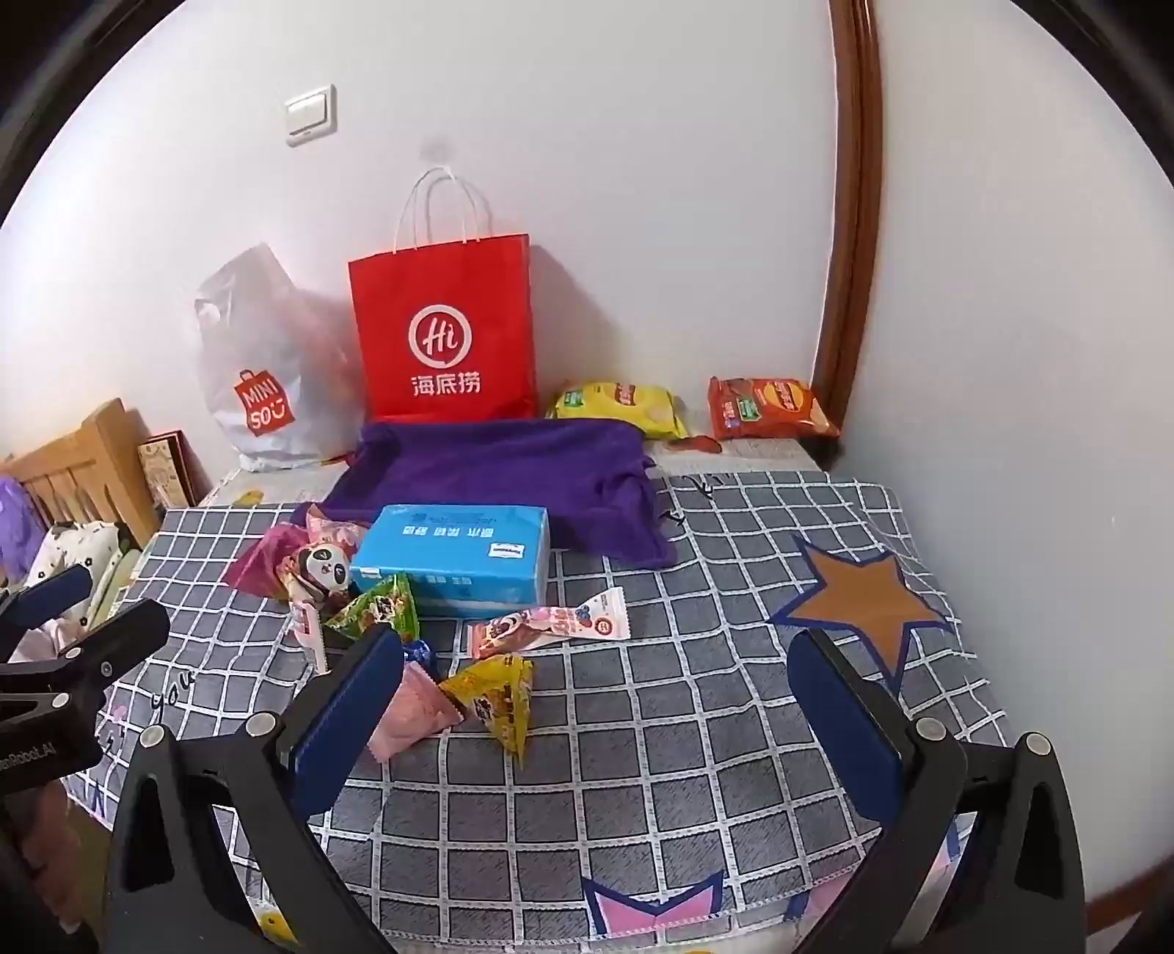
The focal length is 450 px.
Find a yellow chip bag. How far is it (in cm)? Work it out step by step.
Position in the image: (642, 405)
Edges: (562, 393), (678, 418)
Span in the image = √((678 - 562)² + (418 - 393)²) = 119 px
Real span ≈ 16.4 cm
Depth = focal length · real span / span in the image = 450 · 16.4 / 119 = 62.0 cm
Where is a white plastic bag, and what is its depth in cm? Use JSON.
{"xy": [279, 382], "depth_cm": 48.0}
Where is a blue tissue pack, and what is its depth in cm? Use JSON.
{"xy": [470, 561], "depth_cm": 32.8}
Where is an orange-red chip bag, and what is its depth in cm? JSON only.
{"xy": [743, 405], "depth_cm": 62.9}
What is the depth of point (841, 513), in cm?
47.3
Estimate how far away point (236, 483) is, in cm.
52.4
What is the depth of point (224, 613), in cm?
32.2
